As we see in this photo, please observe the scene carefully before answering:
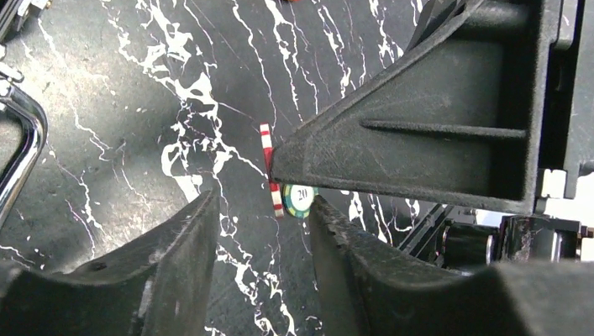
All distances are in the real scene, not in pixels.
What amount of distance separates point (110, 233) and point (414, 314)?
19.6 centimetres

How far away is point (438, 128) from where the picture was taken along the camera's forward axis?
0.121 m

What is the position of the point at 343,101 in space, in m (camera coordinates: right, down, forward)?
(0.016, -0.023, 0.126)

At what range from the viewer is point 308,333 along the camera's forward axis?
320 mm

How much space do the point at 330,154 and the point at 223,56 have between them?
164 mm

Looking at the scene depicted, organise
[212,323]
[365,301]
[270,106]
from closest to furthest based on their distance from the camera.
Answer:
[365,301] → [212,323] → [270,106]

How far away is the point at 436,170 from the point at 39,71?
0.194m

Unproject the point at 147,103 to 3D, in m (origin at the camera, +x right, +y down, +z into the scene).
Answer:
(-0.093, -0.040, 0.217)

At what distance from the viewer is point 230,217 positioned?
0.262 meters

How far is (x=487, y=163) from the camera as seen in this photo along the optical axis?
12.5 centimetres

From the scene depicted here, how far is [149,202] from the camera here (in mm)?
218

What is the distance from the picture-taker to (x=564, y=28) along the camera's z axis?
4.44 inches

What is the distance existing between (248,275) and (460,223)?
326 millimetres

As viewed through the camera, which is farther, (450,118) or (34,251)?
(34,251)

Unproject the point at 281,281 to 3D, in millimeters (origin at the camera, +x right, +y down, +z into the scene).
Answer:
(-13, 92, 298)

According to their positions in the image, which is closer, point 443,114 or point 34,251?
point 443,114

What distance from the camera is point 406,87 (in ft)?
0.416

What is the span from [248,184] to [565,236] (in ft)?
1.092

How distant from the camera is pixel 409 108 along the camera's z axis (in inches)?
5.00

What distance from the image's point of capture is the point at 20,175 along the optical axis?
164 millimetres

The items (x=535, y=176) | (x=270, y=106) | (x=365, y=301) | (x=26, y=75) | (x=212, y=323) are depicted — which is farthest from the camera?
(x=270, y=106)

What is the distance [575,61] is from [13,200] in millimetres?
231
